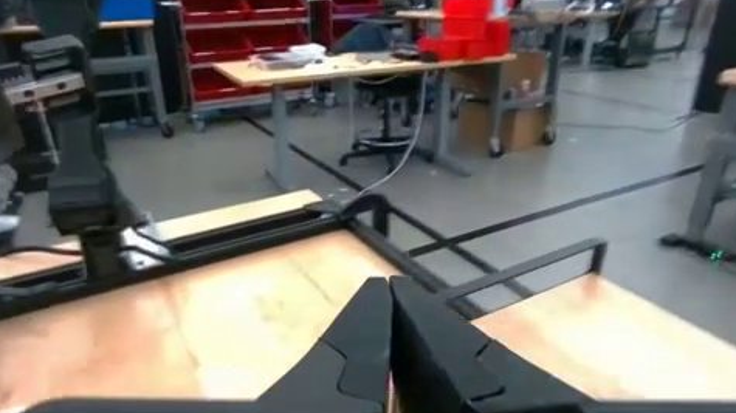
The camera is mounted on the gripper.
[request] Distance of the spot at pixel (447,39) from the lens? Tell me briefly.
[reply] Estimated at 3.01m.
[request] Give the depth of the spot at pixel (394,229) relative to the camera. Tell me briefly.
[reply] Estimated at 2.68m.
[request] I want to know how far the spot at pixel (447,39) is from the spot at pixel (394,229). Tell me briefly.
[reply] 1.21m or so.
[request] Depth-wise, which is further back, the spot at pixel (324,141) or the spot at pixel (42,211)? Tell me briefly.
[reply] The spot at pixel (324,141), it's more distant.
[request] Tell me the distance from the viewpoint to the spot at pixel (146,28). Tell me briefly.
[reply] It's about 3.80m away.
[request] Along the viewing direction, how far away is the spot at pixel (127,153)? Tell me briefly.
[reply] Around 3.72m.
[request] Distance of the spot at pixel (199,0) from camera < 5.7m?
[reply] Yes.
